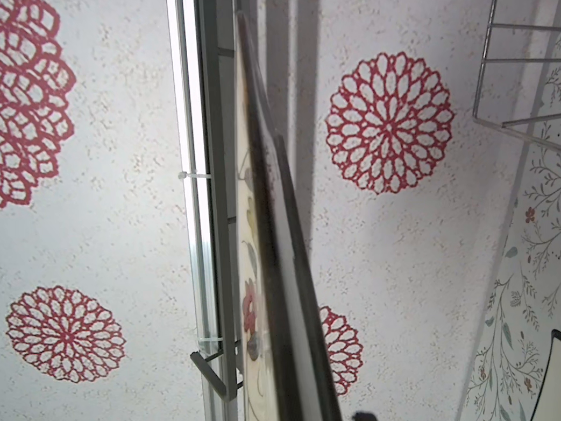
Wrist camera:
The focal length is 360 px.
How far is point [179, 117] from where the picture was taken? Use inches.
Answer:
17.6 inches
What's the as-the-crow-flies distance from point [25, 367] to point [532, 365]? Use inches.
Answer:
29.0 inches
Give the depth of point [285, 394] relative to the camera. Use inches.
Answer:
3.1 inches
Tell me how far into the scene point [100, 380] sits, measured from the camera. Use inches.
Answer:
24.7 inches
I'm wondering how far point [179, 117] is from point [285, 394]. Use inches.
Answer:
16.2 inches
